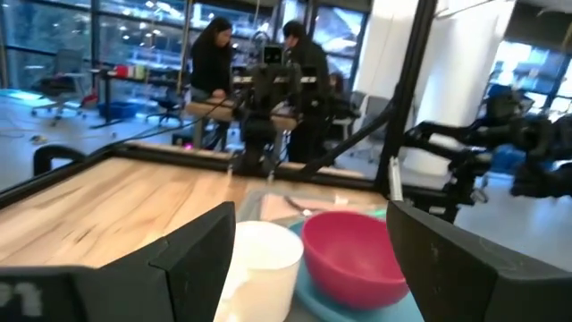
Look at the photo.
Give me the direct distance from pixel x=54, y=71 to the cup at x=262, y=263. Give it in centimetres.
~562.3 centimetres
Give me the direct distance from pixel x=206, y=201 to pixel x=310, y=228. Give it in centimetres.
~26.3 centimetres
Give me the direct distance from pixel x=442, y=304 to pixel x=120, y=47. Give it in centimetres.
~519.2 centimetres
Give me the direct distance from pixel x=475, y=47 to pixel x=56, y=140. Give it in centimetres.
~504.8 centimetres
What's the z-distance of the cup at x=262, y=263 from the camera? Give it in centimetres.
I'd say 28.4 centimetres.
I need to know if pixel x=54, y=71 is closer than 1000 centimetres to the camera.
yes
